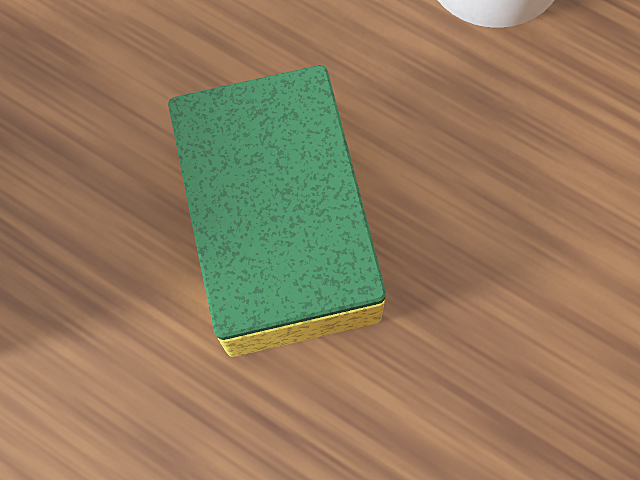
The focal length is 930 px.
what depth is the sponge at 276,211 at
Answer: approximately 12.7 inches
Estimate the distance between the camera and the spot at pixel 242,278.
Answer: approximately 12.5 inches
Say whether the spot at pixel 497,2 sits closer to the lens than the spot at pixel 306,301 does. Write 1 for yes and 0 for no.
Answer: 0
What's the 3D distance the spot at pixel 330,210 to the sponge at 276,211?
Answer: approximately 0.7 inches
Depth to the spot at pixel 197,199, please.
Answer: approximately 12.8 inches
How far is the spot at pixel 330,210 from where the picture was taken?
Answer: approximately 12.7 inches
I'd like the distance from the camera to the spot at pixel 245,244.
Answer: approximately 12.6 inches
